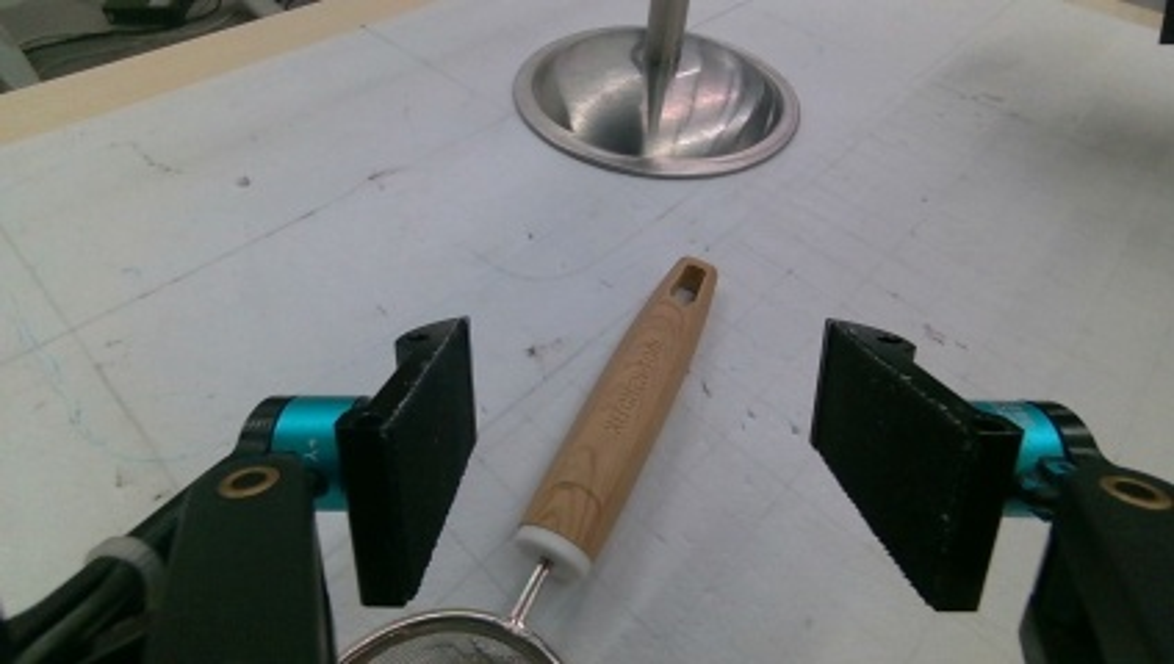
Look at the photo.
Q1. Can the hand, opened 1cm, get around the handle near (624, 416)?
A1. nope

Q2. What distance is the handle near (624, 416) from the camera at?
A2. ~17.1cm

